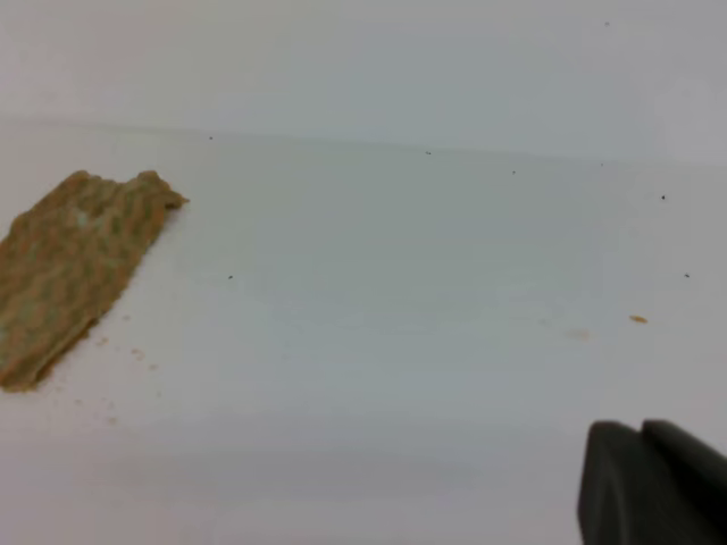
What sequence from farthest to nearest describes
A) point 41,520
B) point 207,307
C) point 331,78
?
1. point 331,78
2. point 207,307
3. point 41,520

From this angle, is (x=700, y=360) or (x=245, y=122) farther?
(x=245, y=122)

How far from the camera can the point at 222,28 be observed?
18.99 inches

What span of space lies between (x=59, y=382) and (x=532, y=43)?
37.6cm

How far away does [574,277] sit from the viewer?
398mm

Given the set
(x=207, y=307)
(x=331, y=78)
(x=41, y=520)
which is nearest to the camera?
(x=41, y=520)

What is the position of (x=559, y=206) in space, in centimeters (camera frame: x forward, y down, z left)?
(45.8, -5.7, -13.7)

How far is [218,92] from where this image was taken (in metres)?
0.501

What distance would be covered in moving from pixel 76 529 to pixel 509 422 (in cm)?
18.3

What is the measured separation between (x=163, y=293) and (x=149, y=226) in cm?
5.7

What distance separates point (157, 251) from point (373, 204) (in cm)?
13.9

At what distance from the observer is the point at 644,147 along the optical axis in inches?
20.26

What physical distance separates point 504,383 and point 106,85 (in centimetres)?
35.8

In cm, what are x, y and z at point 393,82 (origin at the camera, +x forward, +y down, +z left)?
(49.8, -15.1, -3.1)

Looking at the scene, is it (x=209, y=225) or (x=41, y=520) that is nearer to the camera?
(x=41, y=520)

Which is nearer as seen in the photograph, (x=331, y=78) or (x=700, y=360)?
(x=700, y=360)

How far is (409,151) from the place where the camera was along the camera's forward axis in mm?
504

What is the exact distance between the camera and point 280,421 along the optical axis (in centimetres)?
30.6

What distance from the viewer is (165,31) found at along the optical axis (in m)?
0.484

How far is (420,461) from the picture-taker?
293mm

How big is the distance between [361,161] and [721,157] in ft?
0.878

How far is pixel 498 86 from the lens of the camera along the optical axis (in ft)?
1.639

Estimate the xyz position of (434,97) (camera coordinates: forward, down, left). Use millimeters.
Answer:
(503, -142, -60)
